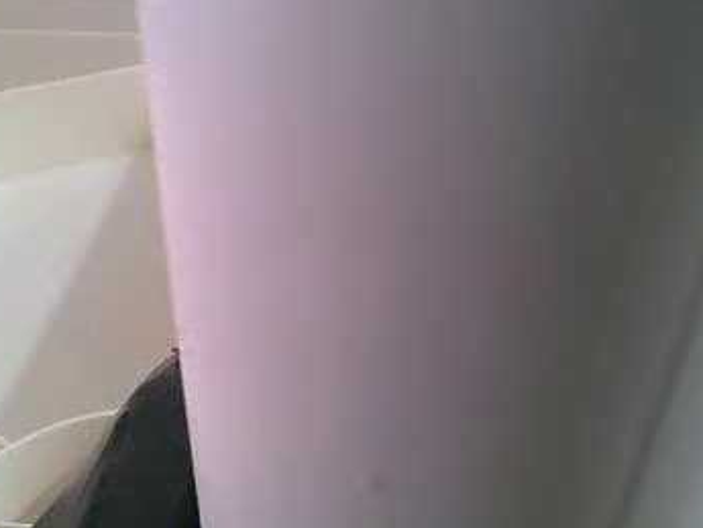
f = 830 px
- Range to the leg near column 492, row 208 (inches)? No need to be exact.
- I'd estimate 2 in.
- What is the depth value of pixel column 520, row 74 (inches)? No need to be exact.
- Approximately 2 in.
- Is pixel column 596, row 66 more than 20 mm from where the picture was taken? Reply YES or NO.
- YES
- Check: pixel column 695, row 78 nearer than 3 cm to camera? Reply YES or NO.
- NO
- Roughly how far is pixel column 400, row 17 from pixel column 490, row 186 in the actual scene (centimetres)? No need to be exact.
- 1 cm or so.
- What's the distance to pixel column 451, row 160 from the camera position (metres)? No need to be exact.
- About 0.05 m.
